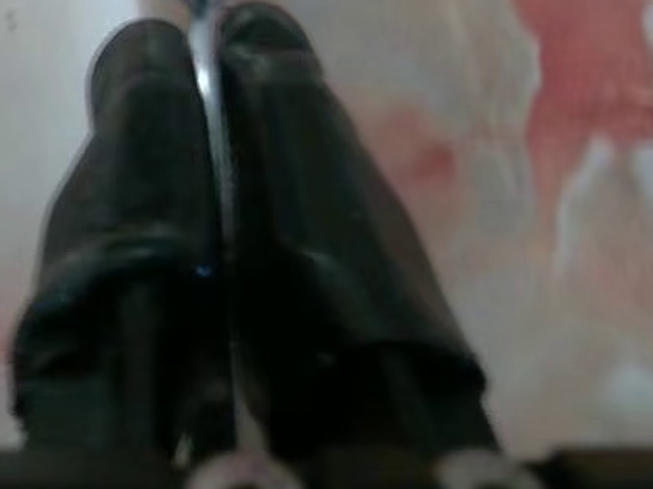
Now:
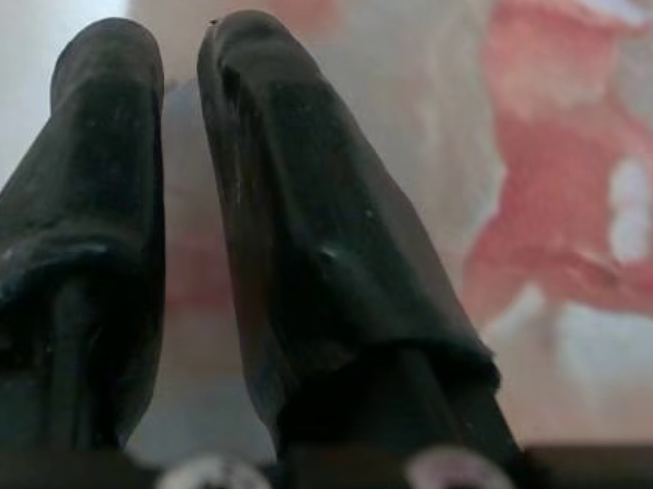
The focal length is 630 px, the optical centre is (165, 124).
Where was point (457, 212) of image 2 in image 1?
[504, 92]
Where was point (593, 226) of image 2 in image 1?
[639, 70]
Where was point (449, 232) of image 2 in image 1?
[502, 112]
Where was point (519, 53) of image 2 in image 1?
out of view
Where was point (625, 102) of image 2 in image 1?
out of view
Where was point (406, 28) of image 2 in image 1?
out of view
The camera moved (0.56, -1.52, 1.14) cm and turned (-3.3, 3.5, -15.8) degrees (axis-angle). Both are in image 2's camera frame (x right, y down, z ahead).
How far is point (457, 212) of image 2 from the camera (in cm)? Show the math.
In image 1: (504, 92)
Lens distortion: small
Without the rotation = (504, 92) rotated by (3.3, -3.5, 15.8) degrees = (457, 143)
Parallax in y = 143 - 212 = -69 px
Pixels from centre = 143 - 124 = 19 px
Depth = (focal length · move down - pixels from centre · move ahead) / parallax = (630 · (-1.52) - 19 · 1.14) / (-69) = (-957.6 - 21.66) / (-69) = -979.26 / (-69) = 14.2 cm
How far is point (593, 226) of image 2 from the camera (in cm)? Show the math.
In image 1: (639, 70)
Lens distortion: small
Without the rotation = (639, 70) rotated by (3.3, -3.5, 15.8) degrees = (584, 158)
Parallax in y = 158 - 226 = -68 px
Pixels from centre = 158 - 124 = 34 px
Depth = (focal length · move down - pixels from centre · move ahead) / parallax = (630 · (-1.52) - 34 · 1.14) / (-68) = (-957.6 - 38.76) / (-68) = -996.36 / (-68) = 14.7 cm
